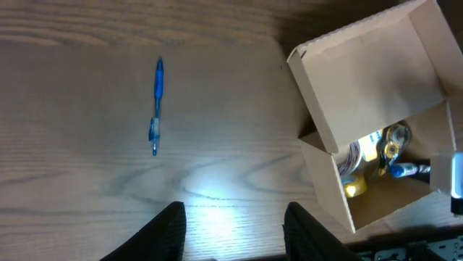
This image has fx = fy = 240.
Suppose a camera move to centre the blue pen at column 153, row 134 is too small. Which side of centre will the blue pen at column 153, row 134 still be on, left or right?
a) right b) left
b
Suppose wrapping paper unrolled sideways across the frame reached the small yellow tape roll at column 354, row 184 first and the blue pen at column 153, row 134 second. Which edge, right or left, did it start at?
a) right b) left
a
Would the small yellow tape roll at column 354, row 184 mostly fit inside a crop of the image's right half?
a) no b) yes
b
